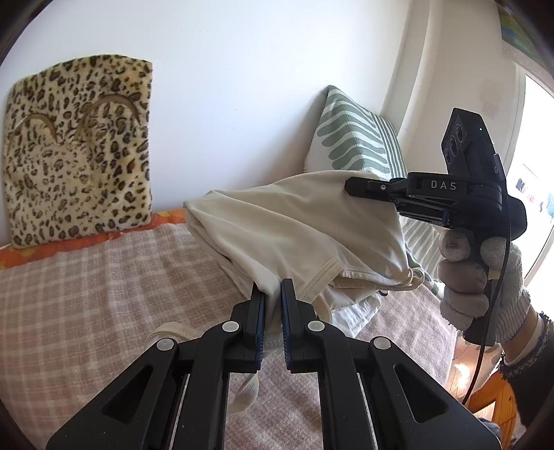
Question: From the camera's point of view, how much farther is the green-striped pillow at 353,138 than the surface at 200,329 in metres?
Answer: The green-striped pillow at 353,138 is 0.348 metres farther back.

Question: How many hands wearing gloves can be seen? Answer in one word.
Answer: One

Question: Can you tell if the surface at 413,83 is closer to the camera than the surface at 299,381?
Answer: no

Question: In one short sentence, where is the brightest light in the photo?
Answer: The brightest light is at the right edge, where daylight comes through a window or opening.

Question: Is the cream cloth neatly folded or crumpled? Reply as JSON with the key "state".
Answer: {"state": "crumpled"}

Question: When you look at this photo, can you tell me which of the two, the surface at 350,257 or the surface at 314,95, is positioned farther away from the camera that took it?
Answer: It would be the surface at 314,95.

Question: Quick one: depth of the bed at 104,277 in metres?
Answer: The depth is 0.232 metres.

